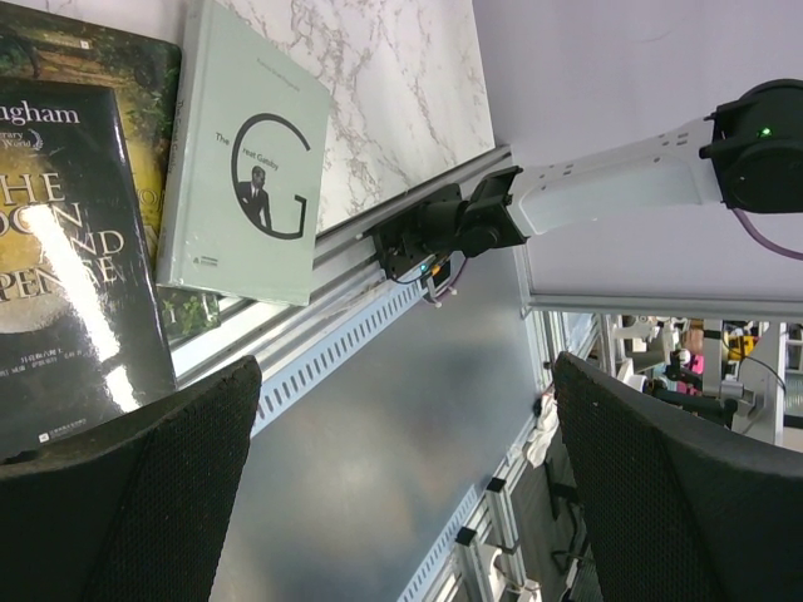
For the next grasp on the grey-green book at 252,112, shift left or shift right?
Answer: Left
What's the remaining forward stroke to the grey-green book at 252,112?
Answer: 29.1 centimeters
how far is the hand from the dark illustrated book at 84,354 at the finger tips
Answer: 25.1 centimeters
